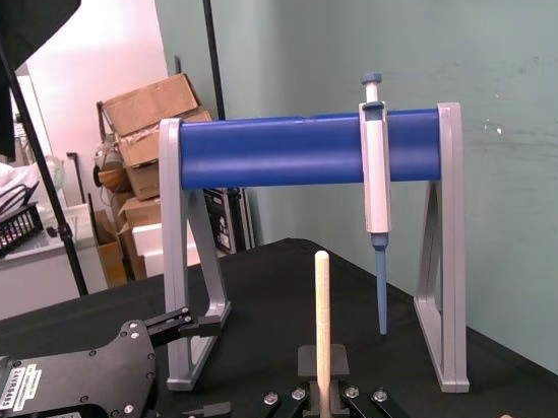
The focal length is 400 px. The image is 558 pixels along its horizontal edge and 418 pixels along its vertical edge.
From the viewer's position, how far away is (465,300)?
0.37 m

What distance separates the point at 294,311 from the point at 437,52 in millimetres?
559

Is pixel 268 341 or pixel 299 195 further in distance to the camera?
pixel 299 195

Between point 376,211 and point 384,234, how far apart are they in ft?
0.08

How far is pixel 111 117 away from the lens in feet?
5.34

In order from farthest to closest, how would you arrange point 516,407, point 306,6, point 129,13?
point 129,13
point 306,6
point 516,407

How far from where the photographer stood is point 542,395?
1.217 feet

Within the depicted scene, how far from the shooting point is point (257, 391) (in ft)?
1.37

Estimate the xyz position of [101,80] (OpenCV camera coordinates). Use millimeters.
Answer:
(-1010, -733, 2320)

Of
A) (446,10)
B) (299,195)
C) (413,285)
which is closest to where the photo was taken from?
(446,10)

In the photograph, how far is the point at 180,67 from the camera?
7.217 feet

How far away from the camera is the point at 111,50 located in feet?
7.57

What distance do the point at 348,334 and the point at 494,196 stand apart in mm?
415

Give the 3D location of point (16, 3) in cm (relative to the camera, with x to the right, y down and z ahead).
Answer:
(-60.7, -47.8, 95.5)

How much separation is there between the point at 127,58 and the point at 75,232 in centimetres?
155.2

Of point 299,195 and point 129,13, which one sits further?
point 129,13

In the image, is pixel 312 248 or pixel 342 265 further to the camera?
pixel 312 248

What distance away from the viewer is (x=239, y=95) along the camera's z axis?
5.255 ft

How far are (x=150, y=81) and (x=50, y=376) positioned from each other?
240.3cm

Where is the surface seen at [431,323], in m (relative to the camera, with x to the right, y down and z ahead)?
(0.184, 0.138, 0.473)

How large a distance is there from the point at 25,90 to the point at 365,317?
2.33 meters

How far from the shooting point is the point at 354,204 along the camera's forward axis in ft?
3.58

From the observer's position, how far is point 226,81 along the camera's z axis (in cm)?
168.5
